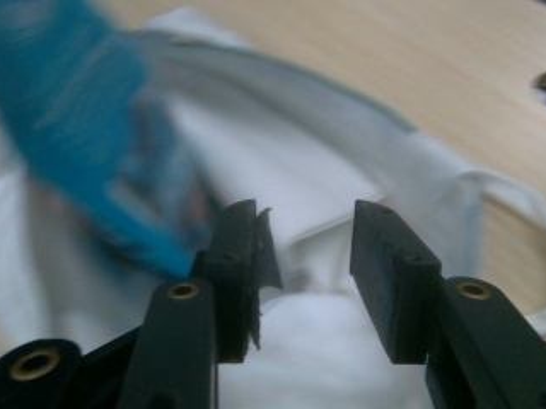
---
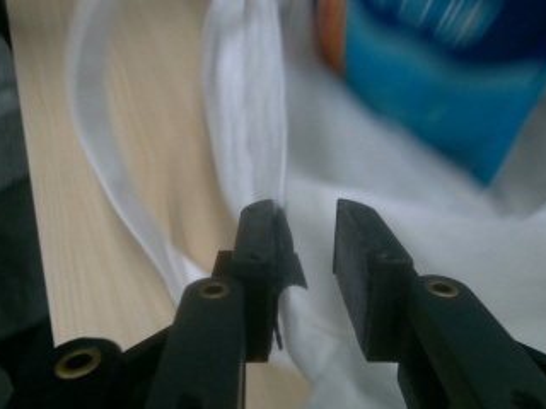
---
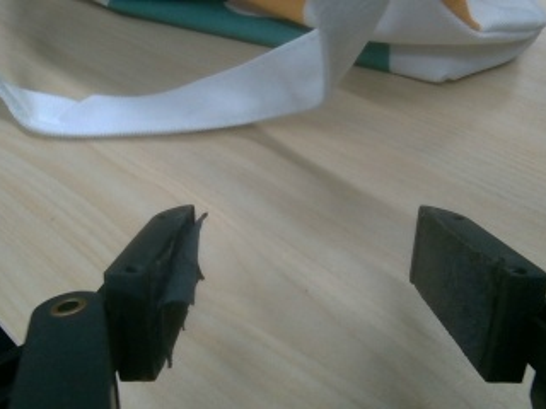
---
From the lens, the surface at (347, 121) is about 16 centimetres away.
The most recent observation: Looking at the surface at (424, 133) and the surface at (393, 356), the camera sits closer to the surface at (393, 356).
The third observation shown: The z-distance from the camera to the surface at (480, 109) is 15 centimetres.
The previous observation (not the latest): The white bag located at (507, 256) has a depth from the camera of 17 centimetres.
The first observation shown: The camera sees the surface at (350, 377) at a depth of 21 centimetres.
